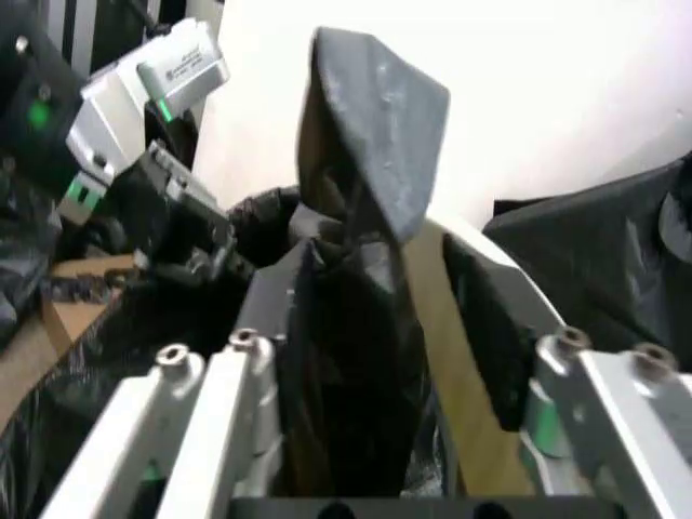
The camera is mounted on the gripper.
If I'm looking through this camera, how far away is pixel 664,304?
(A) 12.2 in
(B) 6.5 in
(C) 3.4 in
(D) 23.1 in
(A) 12.2 in
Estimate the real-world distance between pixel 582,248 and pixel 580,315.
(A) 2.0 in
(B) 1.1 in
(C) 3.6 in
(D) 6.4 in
(A) 2.0 in
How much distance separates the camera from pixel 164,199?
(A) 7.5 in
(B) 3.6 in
(A) 7.5 in
